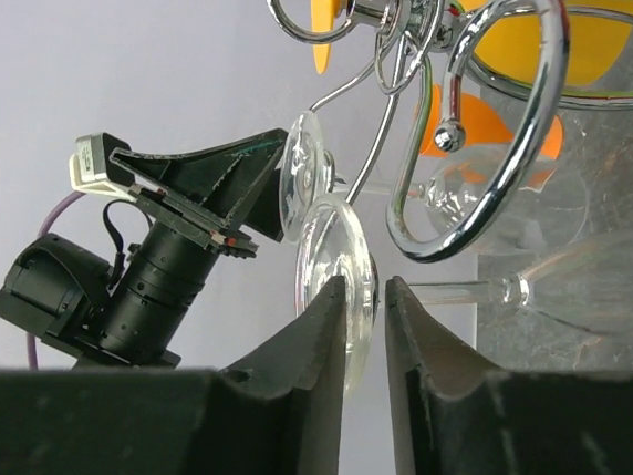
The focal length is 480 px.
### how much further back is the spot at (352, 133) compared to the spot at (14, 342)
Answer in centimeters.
~13.7cm

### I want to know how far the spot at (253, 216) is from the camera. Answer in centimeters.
~42.8cm

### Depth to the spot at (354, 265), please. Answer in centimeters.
~15.1cm

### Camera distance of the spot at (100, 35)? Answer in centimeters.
~72.6cm

